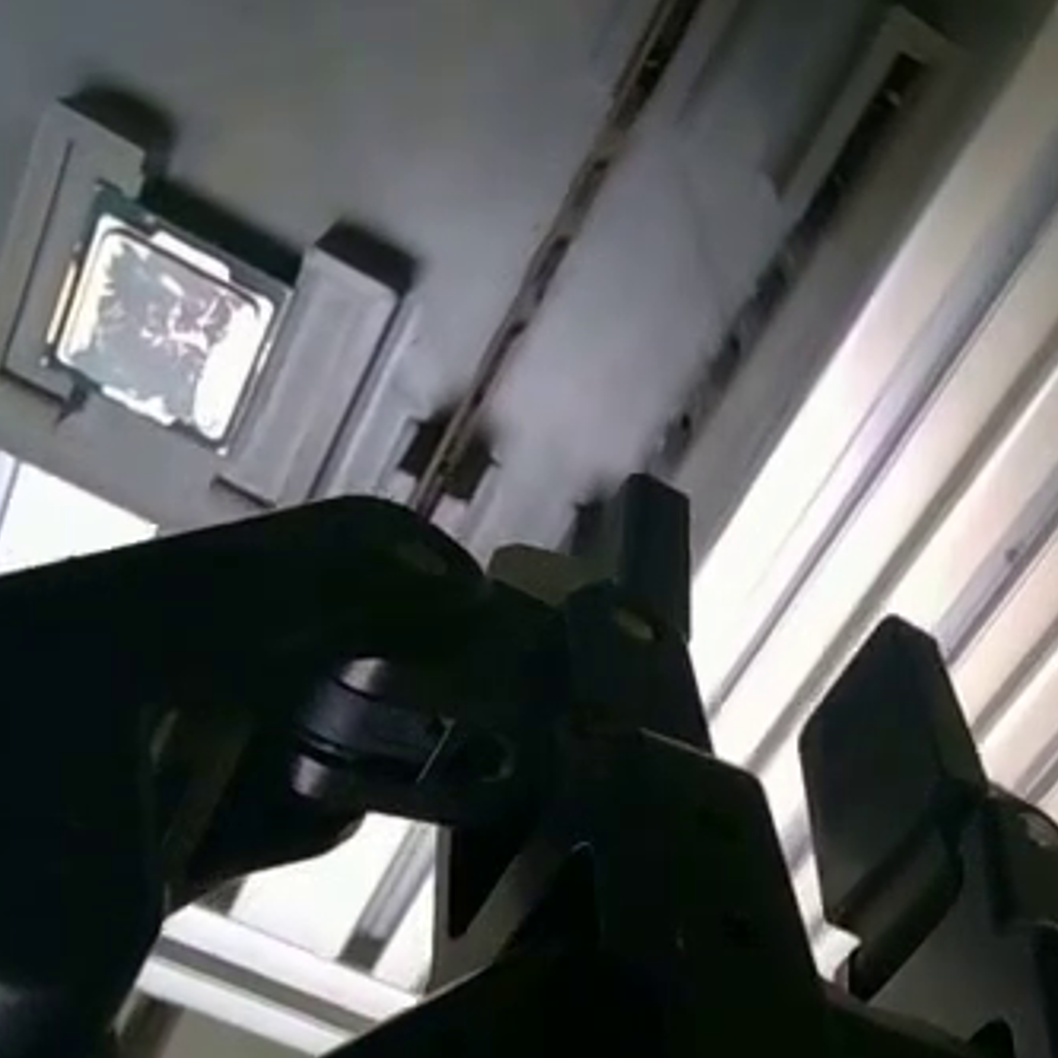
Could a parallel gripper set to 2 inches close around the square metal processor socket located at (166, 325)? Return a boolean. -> True
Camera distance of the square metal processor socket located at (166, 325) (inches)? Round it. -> 9
